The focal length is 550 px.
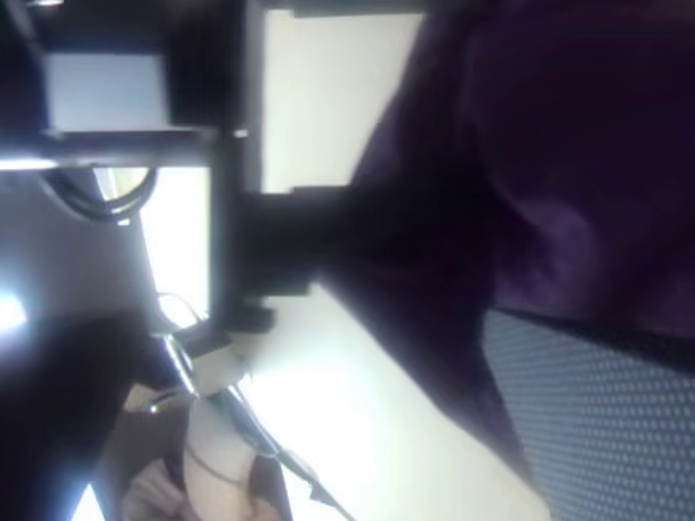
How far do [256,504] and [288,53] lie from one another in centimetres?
217.7

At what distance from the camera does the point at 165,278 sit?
779 millimetres

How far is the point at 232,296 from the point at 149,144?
5.2 centimetres

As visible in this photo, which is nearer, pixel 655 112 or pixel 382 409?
pixel 655 112

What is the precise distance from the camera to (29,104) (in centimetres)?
14.5

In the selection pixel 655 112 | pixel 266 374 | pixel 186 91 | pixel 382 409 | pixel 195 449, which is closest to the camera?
pixel 655 112

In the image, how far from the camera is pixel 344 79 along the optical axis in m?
0.29

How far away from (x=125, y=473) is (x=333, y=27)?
2518 mm

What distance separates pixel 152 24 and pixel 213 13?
6.4 centimetres

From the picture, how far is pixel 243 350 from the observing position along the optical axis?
596 millimetres

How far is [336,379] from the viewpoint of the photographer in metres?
0.43

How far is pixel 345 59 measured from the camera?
28.7cm

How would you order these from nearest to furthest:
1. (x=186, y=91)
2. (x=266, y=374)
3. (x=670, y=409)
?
1. (x=670, y=409)
2. (x=186, y=91)
3. (x=266, y=374)

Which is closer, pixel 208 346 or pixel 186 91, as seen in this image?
pixel 186 91

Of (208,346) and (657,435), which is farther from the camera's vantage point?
(208,346)

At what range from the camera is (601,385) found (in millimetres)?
67

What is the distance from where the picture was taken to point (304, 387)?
1.616ft

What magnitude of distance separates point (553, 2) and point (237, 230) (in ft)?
0.39

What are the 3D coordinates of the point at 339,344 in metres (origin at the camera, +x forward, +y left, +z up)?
(0.410, 0.006, -0.063)

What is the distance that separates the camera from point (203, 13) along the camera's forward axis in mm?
159

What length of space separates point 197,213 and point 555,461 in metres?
0.53

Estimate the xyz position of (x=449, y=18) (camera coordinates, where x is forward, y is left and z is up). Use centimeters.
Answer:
(19.1, -4.0, 9.1)

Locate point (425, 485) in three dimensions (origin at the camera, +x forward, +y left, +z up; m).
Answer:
(0.380, -0.058, -0.167)
